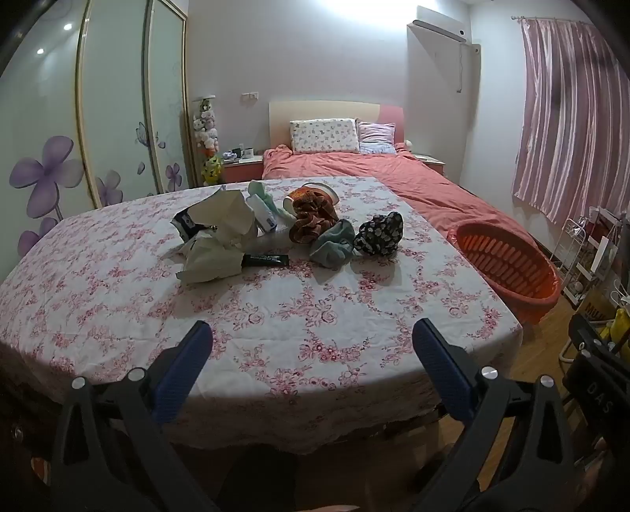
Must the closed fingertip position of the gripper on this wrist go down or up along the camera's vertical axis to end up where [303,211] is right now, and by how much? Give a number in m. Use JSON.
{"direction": "up", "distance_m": 0.099}

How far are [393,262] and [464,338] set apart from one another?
0.144 metres

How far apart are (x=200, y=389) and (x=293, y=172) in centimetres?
160.8

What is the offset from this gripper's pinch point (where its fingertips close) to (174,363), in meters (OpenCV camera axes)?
(-0.052, 0.005, -0.057)

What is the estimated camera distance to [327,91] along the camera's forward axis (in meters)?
2.095

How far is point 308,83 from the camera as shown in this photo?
201.8 cm

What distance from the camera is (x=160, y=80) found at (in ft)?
4.133

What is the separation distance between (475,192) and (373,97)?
1.784 meters

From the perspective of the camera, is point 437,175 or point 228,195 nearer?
point 228,195

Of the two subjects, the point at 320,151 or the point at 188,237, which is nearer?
the point at 188,237

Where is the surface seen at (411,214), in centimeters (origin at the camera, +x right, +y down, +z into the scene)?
(19.4, -8.5, 45.5)

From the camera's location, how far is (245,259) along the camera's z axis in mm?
307

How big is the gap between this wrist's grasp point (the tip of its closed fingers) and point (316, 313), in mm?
118

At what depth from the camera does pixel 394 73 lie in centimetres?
202.4

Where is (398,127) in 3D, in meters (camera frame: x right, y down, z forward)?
(0.929, -1.447, 2.301)

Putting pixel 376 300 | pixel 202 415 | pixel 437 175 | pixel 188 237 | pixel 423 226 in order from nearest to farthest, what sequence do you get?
pixel 202 415 < pixel 376 300 < pixel 188 237 < pixel 423 226 < pixel 437 175

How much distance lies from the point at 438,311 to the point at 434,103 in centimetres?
306.9

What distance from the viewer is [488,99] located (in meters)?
1.930

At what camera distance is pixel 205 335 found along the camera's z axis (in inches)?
4.02

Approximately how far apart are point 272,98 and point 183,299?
8.099 feet

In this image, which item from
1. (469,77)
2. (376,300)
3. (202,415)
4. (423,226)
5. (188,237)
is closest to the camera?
(202,415)

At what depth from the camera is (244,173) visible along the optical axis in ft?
6.997

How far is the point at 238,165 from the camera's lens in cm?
208.8

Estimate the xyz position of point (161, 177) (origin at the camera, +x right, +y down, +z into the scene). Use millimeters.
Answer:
(-1222, -640, 1577)

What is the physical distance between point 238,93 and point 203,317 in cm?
253.4

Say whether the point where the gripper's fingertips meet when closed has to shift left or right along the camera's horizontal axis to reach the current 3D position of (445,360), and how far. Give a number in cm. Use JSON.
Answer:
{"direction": "right", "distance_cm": 5.1}
